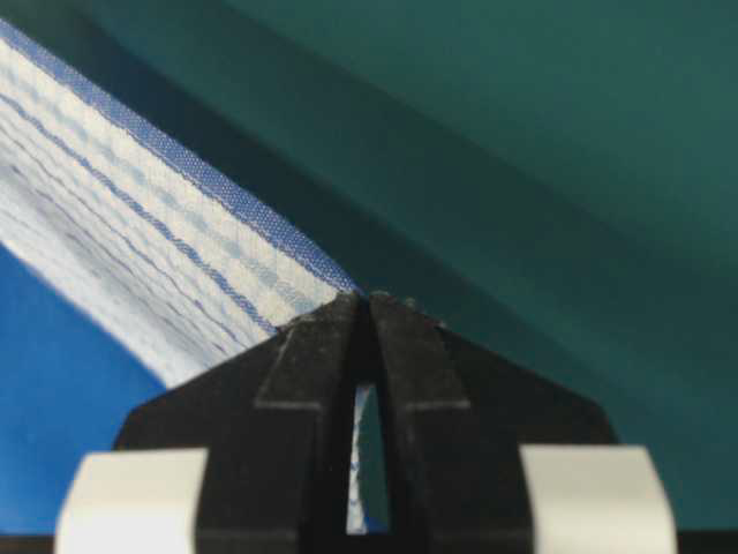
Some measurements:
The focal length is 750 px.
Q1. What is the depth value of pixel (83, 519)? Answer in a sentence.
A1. Pixel (83, 519) sits about 6.7 cm away.

